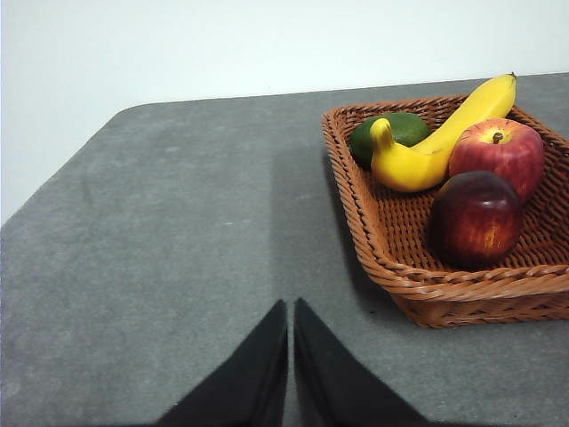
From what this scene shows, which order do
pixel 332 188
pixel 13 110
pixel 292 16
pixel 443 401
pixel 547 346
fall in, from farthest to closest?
pixel 13 110 → pixel 292 16 → pixel 332 188 → pixel 547 346 → pixel 443 401

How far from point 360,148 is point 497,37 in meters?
0.454

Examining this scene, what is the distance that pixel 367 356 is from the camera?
9.60 inches

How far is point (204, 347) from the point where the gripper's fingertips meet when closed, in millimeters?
155

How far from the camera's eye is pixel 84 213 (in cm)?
40.2

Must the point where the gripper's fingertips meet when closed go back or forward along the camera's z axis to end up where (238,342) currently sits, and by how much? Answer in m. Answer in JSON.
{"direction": "forward", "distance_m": 0.135}

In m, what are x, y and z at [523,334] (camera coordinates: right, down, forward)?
(0.143, 0.075, 0.250)

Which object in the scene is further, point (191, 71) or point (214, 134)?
point (191, 71)

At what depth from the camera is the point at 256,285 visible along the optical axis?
30.2 centimetres

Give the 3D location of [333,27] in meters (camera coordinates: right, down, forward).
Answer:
(0.069, -0.301, 0.654)

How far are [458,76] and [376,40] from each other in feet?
0.537

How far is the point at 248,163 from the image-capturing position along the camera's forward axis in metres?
0.478

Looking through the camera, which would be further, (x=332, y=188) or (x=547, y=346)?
(x=332, y=188)

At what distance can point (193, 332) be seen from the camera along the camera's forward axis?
0.267 m

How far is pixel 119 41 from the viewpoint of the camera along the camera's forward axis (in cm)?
64.6

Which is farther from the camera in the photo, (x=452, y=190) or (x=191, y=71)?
(x=191, y=71)

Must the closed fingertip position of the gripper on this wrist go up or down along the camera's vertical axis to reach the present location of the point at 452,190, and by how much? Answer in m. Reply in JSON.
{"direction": "up", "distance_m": 0.045}

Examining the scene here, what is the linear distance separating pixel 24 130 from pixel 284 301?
662mm

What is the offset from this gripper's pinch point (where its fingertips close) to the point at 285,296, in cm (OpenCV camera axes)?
(-0.5, 3.0, 16.6)

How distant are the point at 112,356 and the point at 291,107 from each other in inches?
19.13

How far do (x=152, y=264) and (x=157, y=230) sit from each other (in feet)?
0.158

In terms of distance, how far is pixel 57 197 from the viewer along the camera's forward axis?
17.11 inches

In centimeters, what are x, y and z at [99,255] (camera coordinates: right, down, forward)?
(-16.2, 3.5, 34.2)

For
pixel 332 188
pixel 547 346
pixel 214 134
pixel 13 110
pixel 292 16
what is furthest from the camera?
pixel 13 110

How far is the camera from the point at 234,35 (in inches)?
25.58

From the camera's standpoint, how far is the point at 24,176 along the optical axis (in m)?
0.757

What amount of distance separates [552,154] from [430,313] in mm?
197
